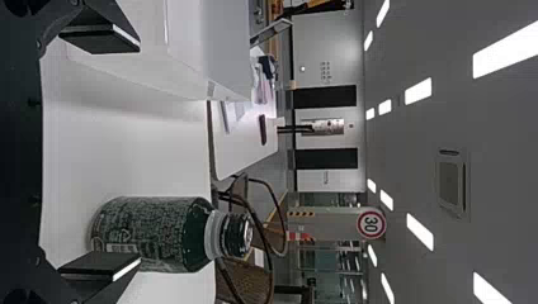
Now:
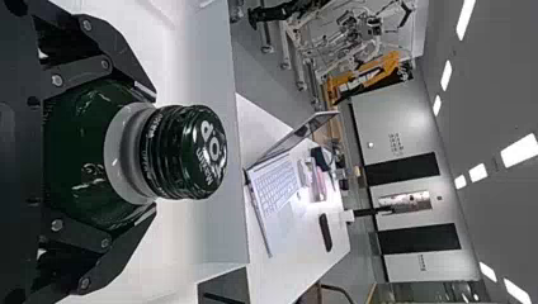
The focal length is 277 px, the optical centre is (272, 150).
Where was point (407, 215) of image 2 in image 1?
[323, 138]
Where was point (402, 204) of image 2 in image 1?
[320, 128]
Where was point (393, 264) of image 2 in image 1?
[303, 177]
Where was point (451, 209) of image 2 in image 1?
[357, 136]
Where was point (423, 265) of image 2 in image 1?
[326, 179]
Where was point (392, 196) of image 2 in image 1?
[313, 120]
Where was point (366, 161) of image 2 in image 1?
[295, 84]
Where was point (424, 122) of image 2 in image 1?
[354, 55]
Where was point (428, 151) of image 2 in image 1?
[351, 83]
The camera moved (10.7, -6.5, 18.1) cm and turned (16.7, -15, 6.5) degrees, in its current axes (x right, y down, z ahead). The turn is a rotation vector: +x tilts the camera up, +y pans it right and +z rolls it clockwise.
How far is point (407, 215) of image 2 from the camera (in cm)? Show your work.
Match in image 1: (323, 138)
Lens distortion: small
Without the rotation = (323, 138) rotated by (-16.7, 15, -6.5) degrees = (410, 212)
Shift in x = 410 - 407 = 3 px, too small to triangulate
Estimated depth ≈ 722.8 cm
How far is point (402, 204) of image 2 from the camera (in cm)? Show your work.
Match in image 1: (320, 128)
Lens distortion: small
Without the rotation = (320, 128) rotated by (-16.7, 15, -6.5) degrees = (404, 201)
Shift in y = 201 - 204 = -3 px, too small to triangulate
Estimated depth ≈ 720.5 cm
